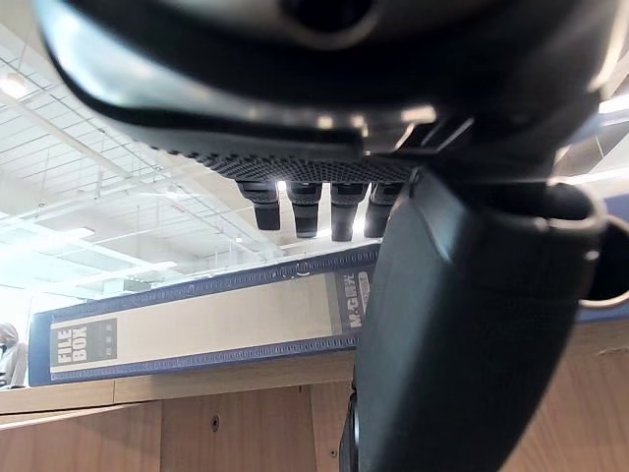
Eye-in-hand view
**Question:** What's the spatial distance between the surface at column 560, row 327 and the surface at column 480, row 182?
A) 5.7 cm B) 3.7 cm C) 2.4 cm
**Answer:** C

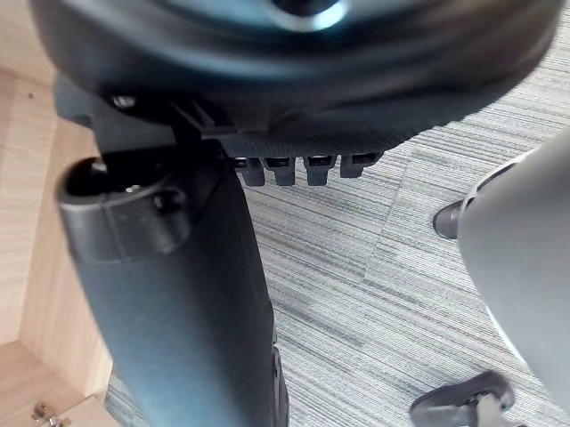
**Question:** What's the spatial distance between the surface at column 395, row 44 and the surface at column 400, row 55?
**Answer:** 0.2 cm.

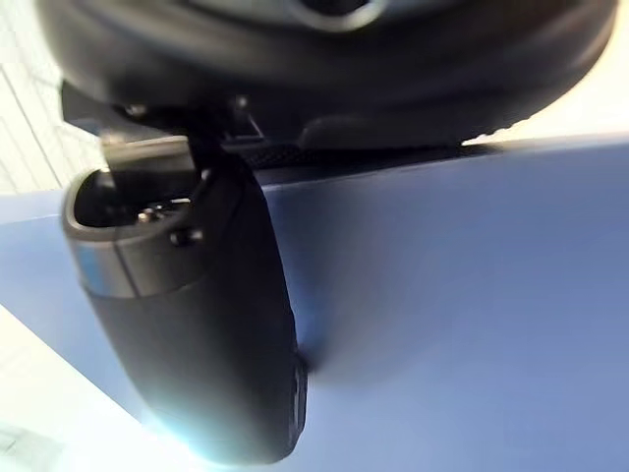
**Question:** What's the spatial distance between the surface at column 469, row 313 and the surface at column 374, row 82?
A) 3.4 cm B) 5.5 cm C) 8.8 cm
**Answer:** C

